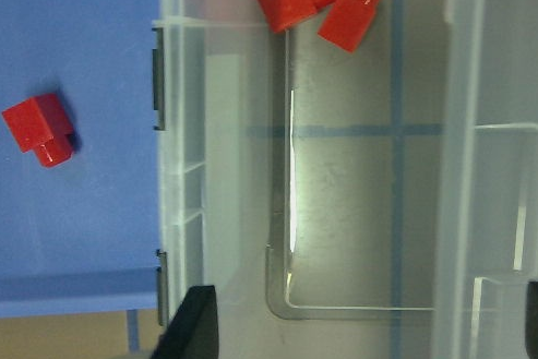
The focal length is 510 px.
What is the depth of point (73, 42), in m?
0.424
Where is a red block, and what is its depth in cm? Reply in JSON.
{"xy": [38, 123], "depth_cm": 40.5}
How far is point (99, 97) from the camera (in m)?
0.430
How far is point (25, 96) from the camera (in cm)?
43.3
